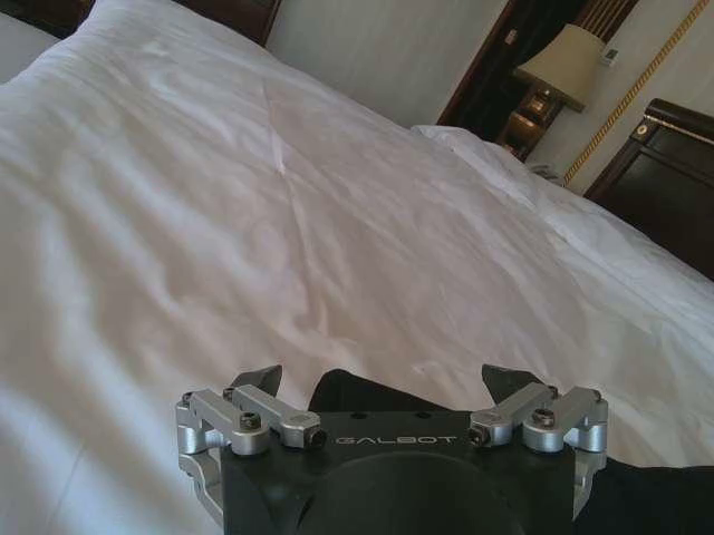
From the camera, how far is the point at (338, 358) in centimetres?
30.6 cm

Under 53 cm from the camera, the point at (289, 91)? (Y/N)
N

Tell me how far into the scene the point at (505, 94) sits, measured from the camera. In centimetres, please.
350.3 cm

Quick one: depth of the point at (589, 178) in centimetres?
229.3 cm

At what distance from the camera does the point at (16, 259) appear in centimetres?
25.1 cm

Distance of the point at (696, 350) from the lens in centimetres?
82.1 cm

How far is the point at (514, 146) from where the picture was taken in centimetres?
253.0 cm

